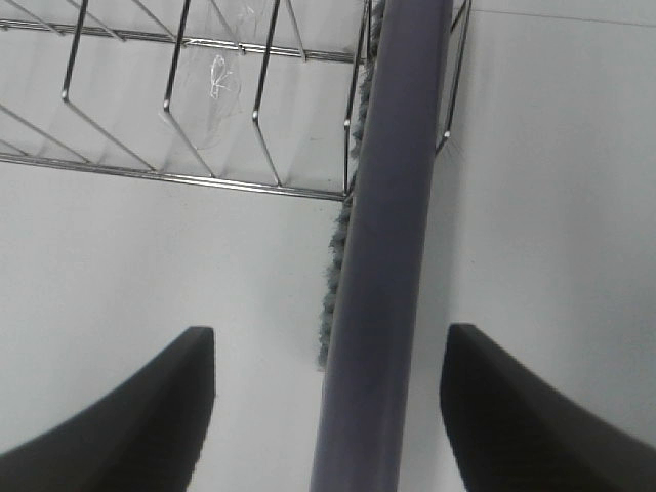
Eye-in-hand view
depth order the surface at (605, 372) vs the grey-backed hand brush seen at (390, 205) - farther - the surface at (605, 372)
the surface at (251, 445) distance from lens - 11 in
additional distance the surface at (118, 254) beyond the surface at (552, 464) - 9 in
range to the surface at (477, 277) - 11 in
